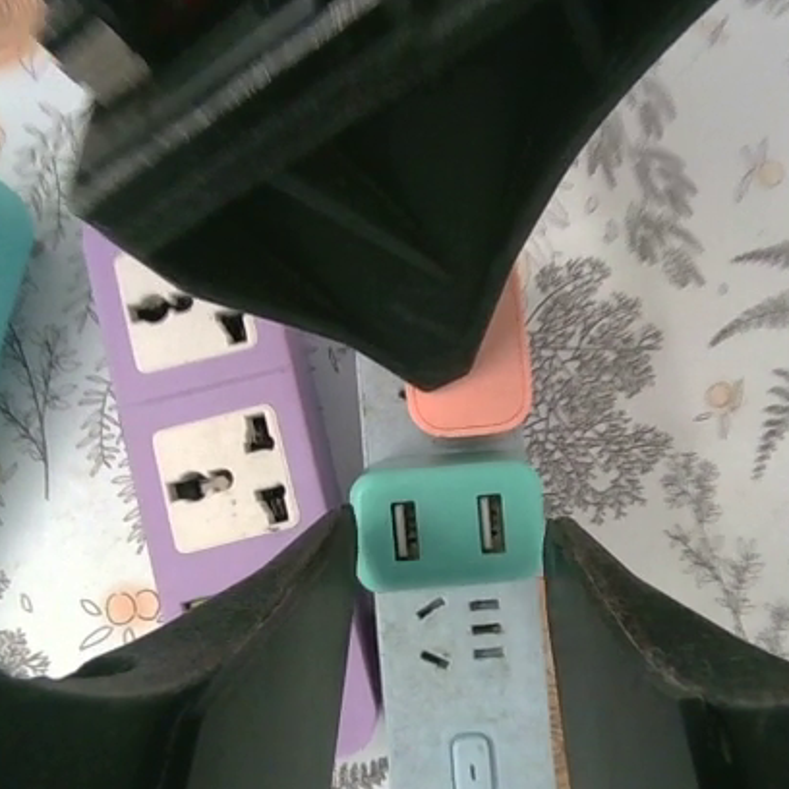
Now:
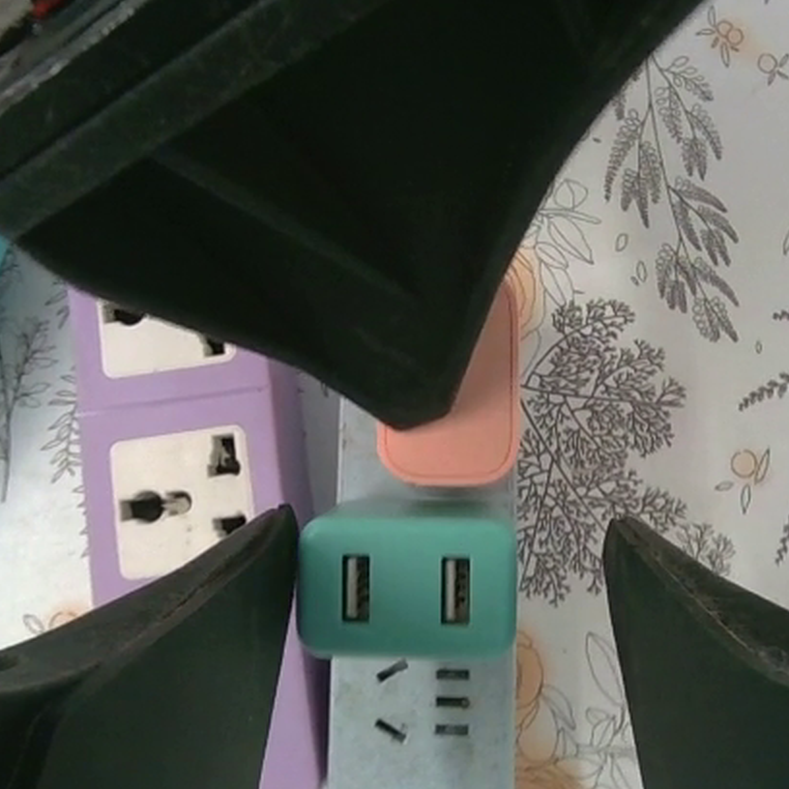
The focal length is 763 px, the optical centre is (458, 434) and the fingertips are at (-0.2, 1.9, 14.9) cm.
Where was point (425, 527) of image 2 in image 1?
[459, 472]
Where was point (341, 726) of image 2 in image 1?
[390, 660]
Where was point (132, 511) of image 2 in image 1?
[177, 492]
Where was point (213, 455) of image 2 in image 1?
[247, 434]
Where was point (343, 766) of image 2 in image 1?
[396, 695]
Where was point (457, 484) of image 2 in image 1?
[481, 433]
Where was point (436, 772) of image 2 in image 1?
[478, 691]
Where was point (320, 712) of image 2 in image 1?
[370, 654]
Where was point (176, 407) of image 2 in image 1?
[209, 393]
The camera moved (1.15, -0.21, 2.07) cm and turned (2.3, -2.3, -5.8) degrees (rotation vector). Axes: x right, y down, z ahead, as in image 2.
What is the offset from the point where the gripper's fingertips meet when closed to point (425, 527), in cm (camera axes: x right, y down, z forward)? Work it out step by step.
Same point in image 1: (459, 472)
Lens distortion: small
Without the rotation = (459, 472) rotated by (-2.3, 2.3, 5.8) degrees = (484, 504)
Shift in x = 484 - 425 = 59 px
Pixels from centre = 484 - 458 = 26 px
Depth = (focal length * move right - pixels from centre * move ahead) / shift = (763 * 1.15 - 26 * 2.07) / 59 = (877.45 - 53.82) / 59 = 823.63 / 59 = 14.0 cm
Right of the camera = (x - centre x) * depth / focal length = (425 - 458) * 14.0 / 763 = -0.6 cm
Down from the camera = (y - centre y) * depth / focal length = (527 - 434) * 14.0 / 763 = 1.7 cm
From the fingertips = (right, down, depth) - fingertips = (-0.6, 1.7, 14.0) - (-0.2, 1.9, 14.9) = (-0.4, -0.2, -0.9) cm
Would the fingertips close on that exact spot? yes
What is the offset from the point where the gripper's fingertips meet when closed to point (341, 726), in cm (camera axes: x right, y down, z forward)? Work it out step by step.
Same point in image 1: (390, 660)
Lens distortion: small
Without the rotation = (390, 660) rotated by (-2.3, 2.3, 5.8) degrees = (396, 686)
Shift in x = 396 - 341 = 55 px
Pixels from centre = 396 - 458 = -62 px
Depth = (focal length * move right - pixels from centre * move ahead) / shift = (763 * 1.15 - (-62) * 2.07) / 55 = (877.45 - (-128.34)) / 55 = 1005.79 / 55 = 18.3 cm
Right of the camera = (x - centre x) * depth / focal length = (341 - 458) * 18.3 / 763 = -2.8 cm
Down from the camera = (y - centre y) * depth / focal length = (726 - 434) * 18.3 / 763 = 7.0 cm
From the fingertips = (right, down, depth) - fingertips = (-2.8, 7.0, 18.3) - (-0.2, 1.9, 14.9) = (-2.6, 5.1, 3.4) cm
Would the fingertips close on that exact spot? no
